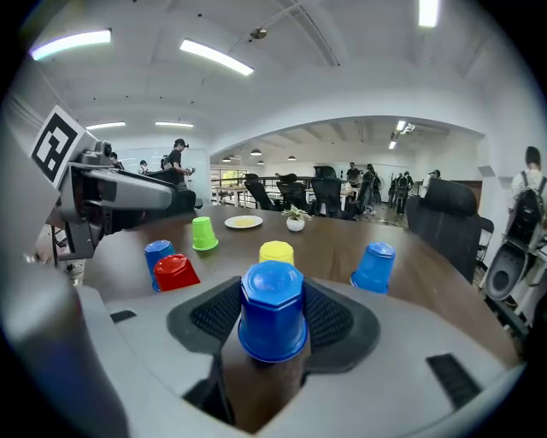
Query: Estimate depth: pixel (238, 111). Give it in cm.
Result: approximately 341.1 centimeters
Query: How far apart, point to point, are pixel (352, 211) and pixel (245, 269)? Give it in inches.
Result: approximately 76.6 inches
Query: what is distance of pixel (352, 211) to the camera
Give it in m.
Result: approximately 1.756 meters
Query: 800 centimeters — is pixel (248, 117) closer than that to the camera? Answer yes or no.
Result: yes
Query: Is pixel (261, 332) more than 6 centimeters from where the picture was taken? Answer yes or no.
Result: yes
